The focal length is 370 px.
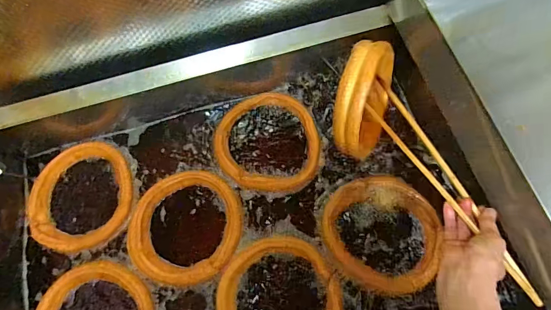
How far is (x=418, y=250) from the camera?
620mm

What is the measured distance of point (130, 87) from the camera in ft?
2.13

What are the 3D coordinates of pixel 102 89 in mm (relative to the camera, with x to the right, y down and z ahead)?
(-311, -117, 649)

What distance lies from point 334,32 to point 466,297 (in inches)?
18.20

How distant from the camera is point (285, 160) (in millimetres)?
679

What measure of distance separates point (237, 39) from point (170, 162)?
10.32 inches

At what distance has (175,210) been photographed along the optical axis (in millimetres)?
653

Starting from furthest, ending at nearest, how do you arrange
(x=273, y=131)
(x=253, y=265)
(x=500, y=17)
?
(x=500, y=17) → (x=273, y=131) → (x=253, y=265)

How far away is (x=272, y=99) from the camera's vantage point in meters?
0.72

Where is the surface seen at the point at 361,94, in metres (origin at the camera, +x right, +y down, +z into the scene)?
(0.131, -0.093, 0.563)

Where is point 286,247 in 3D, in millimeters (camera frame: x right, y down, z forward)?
(18, 153, 627)

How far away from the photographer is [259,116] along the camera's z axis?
708 millimetres

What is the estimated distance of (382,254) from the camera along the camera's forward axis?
0.62m

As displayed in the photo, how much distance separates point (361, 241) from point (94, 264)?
1.471ft

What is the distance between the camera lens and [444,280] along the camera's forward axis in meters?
0.44

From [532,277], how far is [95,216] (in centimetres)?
67.3

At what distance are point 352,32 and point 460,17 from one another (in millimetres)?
317

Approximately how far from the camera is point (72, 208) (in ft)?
2.18

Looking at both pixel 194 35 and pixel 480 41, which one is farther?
pixel 480 41

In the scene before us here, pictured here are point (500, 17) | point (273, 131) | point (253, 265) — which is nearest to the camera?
point (253, 265)

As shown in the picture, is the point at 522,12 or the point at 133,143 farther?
the point at 522,12

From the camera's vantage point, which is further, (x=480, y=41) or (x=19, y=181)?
(x=480, y=41)

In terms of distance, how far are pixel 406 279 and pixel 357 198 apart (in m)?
0.14
